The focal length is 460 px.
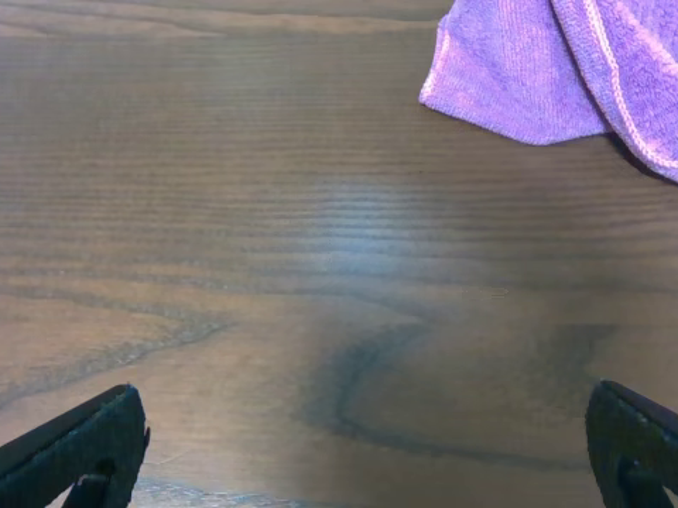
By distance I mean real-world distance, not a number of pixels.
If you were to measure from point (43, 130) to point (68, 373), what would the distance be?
0.135 m

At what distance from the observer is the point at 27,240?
21.3 centimetres

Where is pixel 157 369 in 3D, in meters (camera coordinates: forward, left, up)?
(0.183, 0.071, -0.045)

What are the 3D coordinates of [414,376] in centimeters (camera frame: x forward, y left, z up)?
(17.7, -3.0, -4.7)

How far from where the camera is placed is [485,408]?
170 millimetres

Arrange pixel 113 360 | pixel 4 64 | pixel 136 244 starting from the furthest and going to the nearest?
pixel 4 64
pixel 136 244
pixel 113 360

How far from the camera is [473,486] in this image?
0.519 ft

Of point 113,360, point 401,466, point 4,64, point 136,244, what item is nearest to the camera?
point 401,466

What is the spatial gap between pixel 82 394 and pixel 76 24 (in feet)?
0.751

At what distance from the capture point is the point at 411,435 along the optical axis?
167mm

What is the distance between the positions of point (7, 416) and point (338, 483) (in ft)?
0.417

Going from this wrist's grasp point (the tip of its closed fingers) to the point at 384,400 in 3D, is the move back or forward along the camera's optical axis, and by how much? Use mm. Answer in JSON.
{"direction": "forward", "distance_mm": 78}

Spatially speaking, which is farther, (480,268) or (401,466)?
(480,268)

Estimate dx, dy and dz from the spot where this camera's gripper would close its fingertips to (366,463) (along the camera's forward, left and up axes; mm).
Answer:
(69, -6, -41)

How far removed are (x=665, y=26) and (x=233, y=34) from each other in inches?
9.26

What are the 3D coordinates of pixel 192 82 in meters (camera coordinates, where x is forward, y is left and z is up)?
(0.256, 0.081, 0.095)

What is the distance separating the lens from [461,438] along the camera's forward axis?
166 millimetres

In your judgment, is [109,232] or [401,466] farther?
[109,232]

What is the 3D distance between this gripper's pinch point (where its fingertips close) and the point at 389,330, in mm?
92

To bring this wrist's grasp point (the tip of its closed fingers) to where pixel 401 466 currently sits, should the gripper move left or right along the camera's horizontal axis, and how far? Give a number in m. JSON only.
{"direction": "right", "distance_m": 0.019}

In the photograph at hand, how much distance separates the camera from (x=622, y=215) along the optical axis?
20.6 centimetres

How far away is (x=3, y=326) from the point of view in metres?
0.194

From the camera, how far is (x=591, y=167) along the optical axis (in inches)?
8.63

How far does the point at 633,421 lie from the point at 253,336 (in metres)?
0.139

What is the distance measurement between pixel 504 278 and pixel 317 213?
0.088 m

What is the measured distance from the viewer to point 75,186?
22.6 cm
